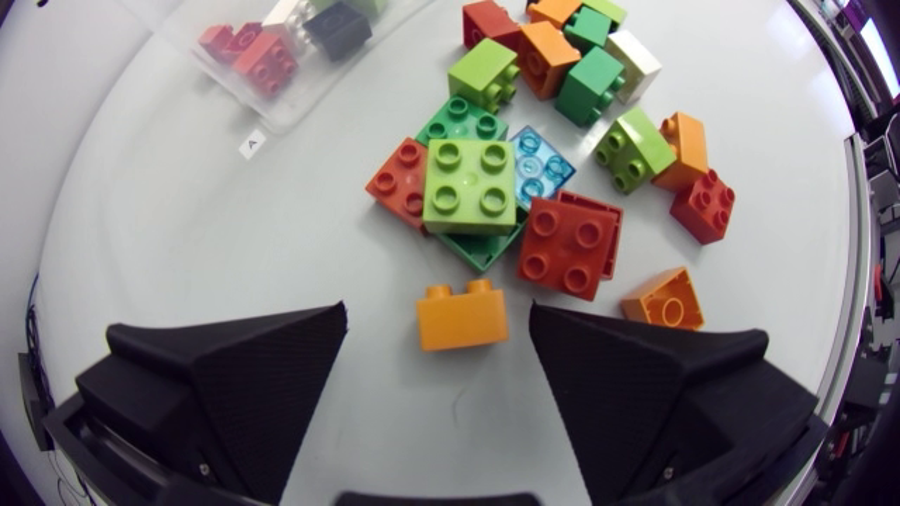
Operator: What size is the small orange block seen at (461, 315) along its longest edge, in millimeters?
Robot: 32 millimeters
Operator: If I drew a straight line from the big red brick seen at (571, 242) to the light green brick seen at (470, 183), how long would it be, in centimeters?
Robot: 4.1 centimeters
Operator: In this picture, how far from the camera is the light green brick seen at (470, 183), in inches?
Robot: 4.3 inches
